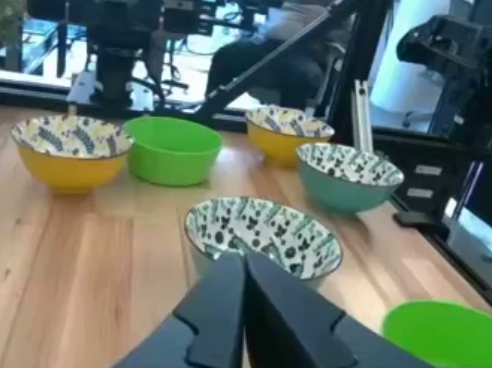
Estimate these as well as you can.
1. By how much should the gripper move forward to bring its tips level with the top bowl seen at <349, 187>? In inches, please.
15.2
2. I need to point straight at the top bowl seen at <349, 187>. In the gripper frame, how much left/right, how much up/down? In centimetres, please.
right 14.5, down 11.4
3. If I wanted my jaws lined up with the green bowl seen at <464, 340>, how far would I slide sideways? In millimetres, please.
right 172
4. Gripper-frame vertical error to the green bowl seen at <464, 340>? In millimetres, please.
down 155
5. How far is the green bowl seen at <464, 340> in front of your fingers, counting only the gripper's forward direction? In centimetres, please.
18.3
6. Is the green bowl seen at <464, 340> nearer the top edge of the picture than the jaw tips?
no
